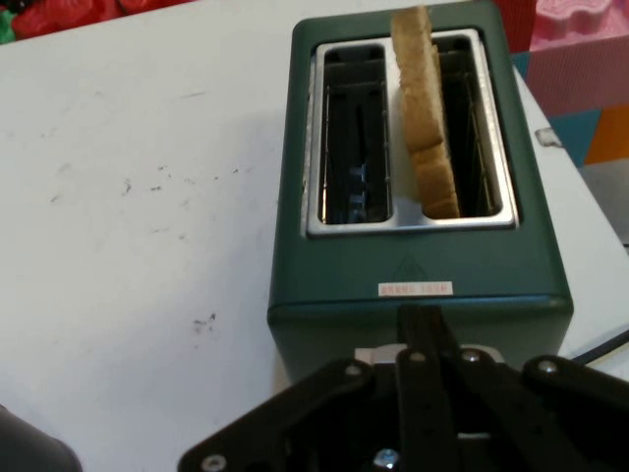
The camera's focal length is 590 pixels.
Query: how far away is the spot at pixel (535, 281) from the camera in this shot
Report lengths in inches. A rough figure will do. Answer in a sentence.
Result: I'd estimate 9 inches.
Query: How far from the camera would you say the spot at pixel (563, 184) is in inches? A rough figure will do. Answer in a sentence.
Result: The depth is 18 inches.
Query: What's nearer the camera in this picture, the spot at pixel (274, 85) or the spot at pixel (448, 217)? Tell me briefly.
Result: Going with the spot at pixel (448, 217).
